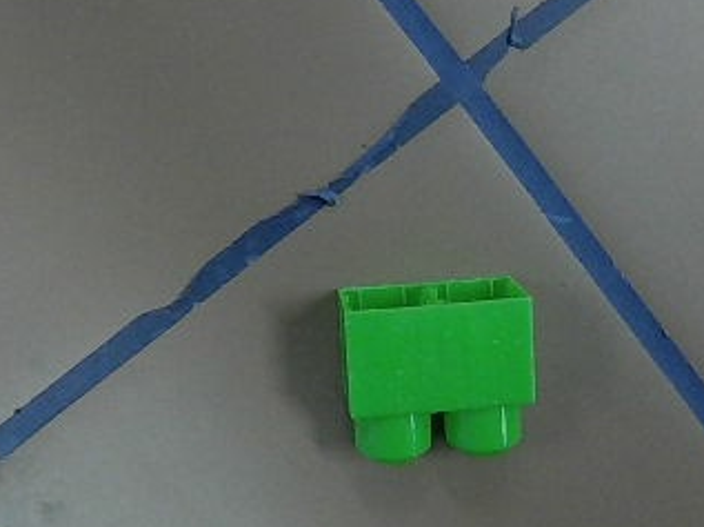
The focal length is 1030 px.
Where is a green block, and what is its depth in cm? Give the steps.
Location: (449, 343)
Endpoints: (346, 376), (534, 363)
Apparent span = √((534 − 346)² + (376 − 363)²) = 188 px
True span ≈ 6.2 cm
Distance = focal length × true span ÷ apparent span = 1030 × 6.2 ÷ 188 = 34.0 cm
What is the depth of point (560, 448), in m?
0.380
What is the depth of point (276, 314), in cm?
36.5
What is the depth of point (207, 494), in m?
0.373
